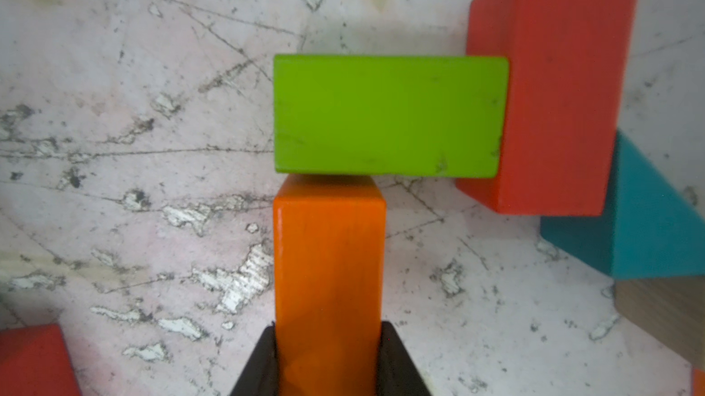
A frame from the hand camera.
How far are the fingers' ends from the red block at <558, 83>?
A: 94 millimetres
B: 46 millimetres
A

how far to strafe and how far to raise or lower to aim at the green block at <387, 115>
A: right by 16 millimetres, down by 64 millimetres
B: right by 16 millimetres, up by 64 millimetres
B

What about the teal triangle at <653, 224>, within 130 millimetres of the jaw tips?
A: Yes
B: No
A

How far should I advance the hand so its fingertips are level with the green block at <387, 115>?
A: 58 millimetres
B: 112 millimetres
C: 30 millimetres
D: 15 millimetres
D

Are my fingertips within 73 millimetres of the orange block at <330, 260>?
A: No
B: Yes
B

